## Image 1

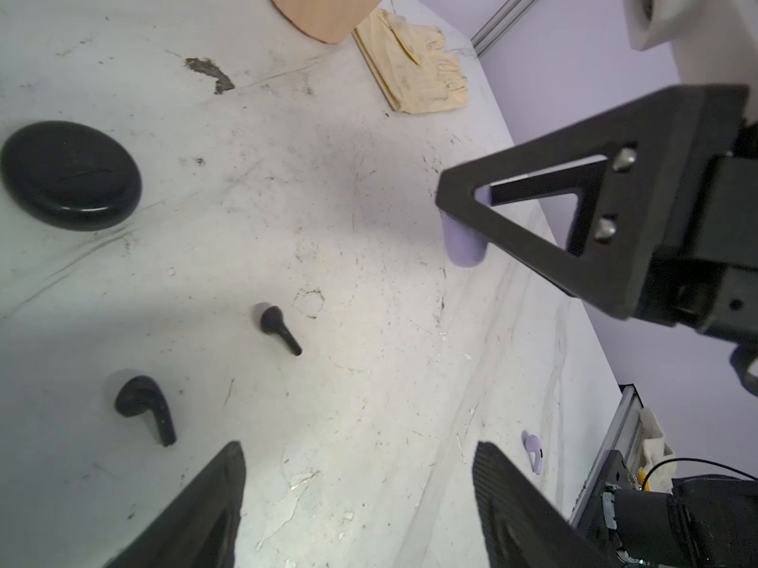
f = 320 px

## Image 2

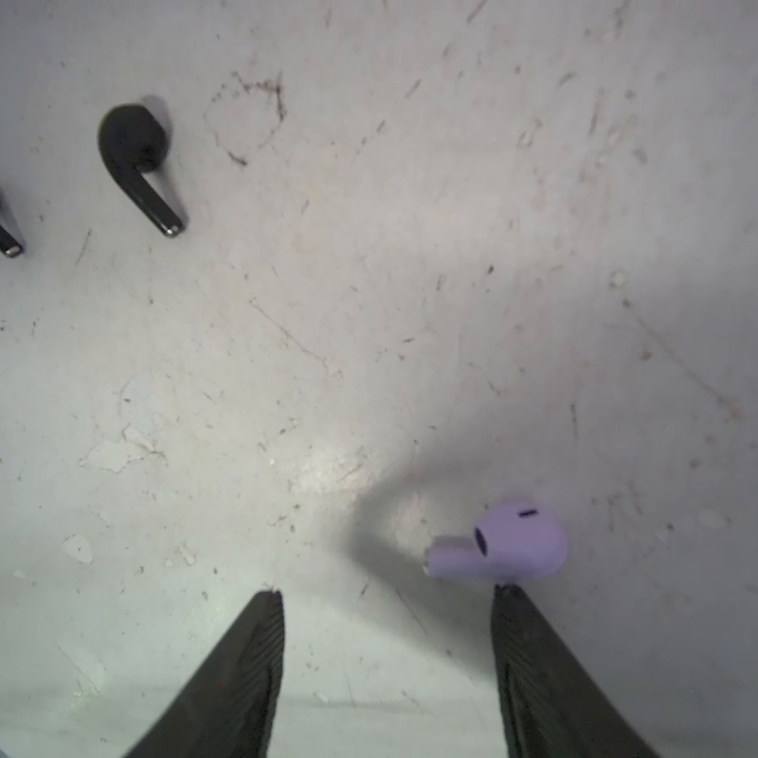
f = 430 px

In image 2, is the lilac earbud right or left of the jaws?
right
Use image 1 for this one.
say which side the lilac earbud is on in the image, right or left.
right
